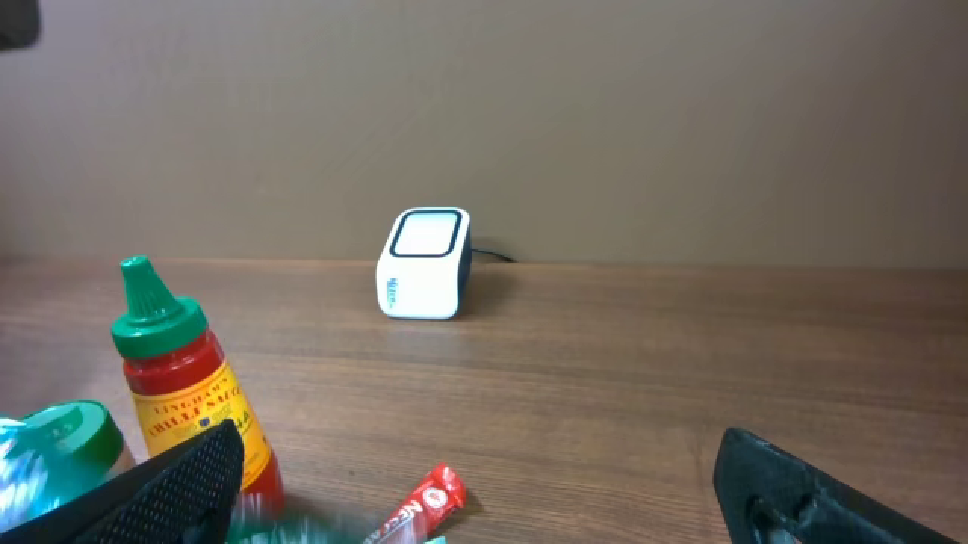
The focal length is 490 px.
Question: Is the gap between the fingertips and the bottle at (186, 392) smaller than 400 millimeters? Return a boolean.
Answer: true

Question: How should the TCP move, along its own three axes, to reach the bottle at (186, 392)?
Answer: left by 146 millimeters, down by 84 millimeters, forward by 122 millimeters

